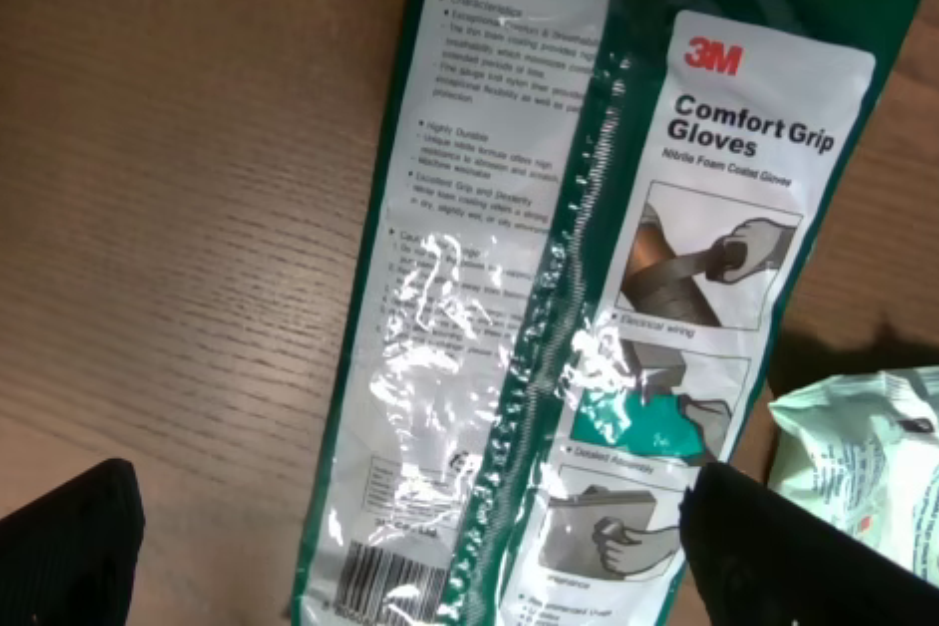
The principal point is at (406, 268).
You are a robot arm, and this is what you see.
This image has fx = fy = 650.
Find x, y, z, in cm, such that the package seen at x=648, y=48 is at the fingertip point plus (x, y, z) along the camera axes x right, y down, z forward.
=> (6.7, -9.4, 8.2)
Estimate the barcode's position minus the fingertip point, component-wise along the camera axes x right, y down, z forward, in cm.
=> (-0.5, 7.9, 13.3)
